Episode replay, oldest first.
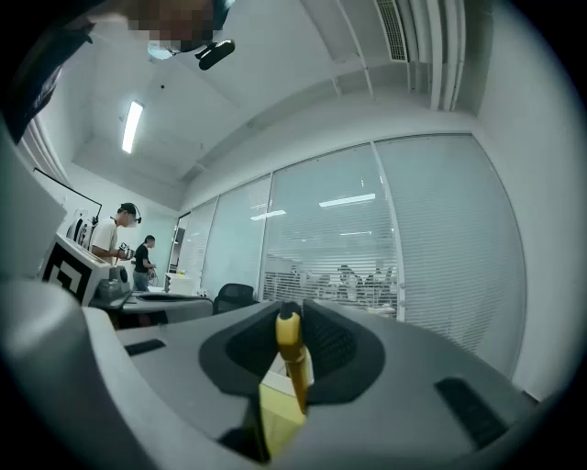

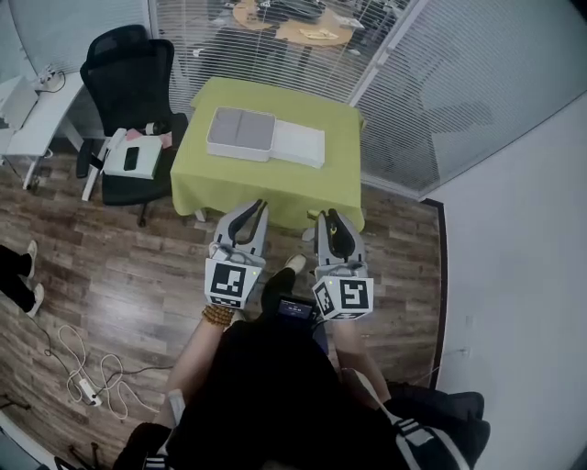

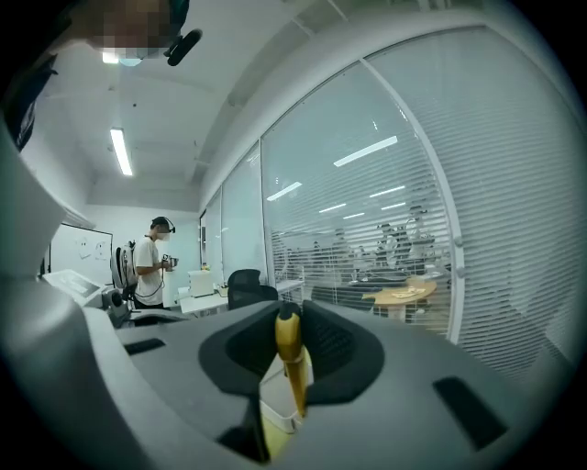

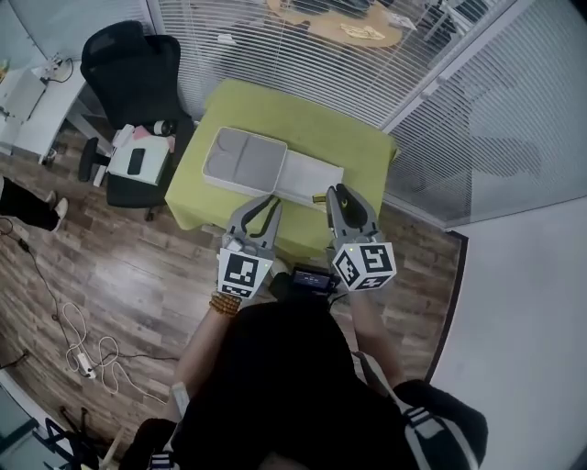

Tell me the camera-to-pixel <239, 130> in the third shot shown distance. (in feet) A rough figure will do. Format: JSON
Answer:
{"value_ft": 5}
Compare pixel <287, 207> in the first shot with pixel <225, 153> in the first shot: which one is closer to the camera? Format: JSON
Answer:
{"value": "pixel <287, 207> in the first shot"}
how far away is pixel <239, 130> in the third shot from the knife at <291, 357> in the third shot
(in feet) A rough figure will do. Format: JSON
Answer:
{"value_ft": 7}
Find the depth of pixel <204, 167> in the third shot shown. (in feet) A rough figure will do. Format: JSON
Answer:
{"value_ft": 9}
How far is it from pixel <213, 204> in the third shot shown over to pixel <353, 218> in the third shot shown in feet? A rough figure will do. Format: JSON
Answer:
{"value_ft": 8}
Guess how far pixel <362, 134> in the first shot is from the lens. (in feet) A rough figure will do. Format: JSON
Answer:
{"value_ft": 4}
